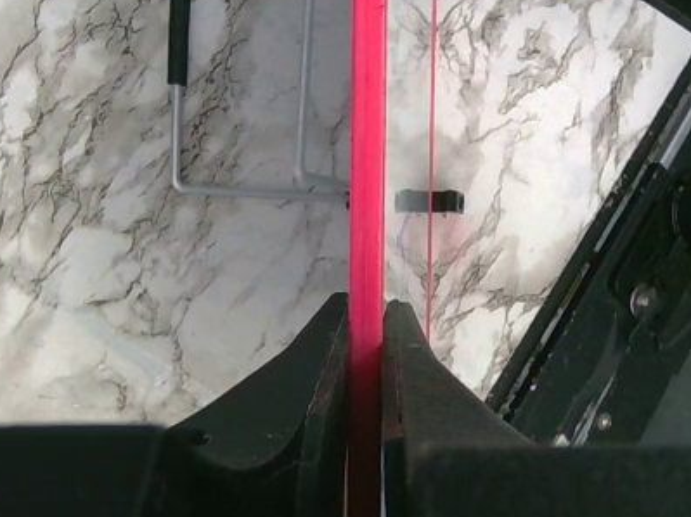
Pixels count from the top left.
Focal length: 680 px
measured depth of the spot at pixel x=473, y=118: 17.3 inches.
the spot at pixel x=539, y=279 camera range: 18.7 inches.
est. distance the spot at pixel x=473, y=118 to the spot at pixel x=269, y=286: 6.9 inches.
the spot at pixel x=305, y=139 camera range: 15.4 inches.
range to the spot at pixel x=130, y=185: 14.0 inches.
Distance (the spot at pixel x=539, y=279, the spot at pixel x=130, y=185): 11.0 inches.
